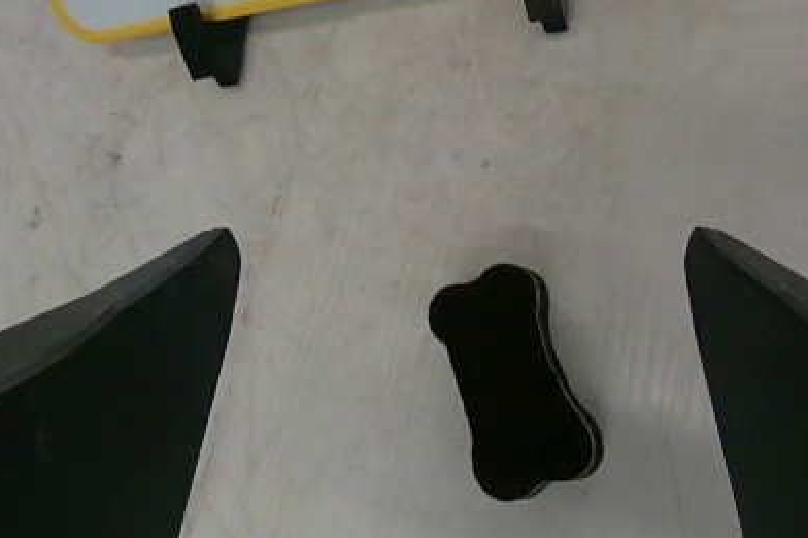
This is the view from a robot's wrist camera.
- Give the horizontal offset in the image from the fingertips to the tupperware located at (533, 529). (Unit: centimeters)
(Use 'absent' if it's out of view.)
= absent
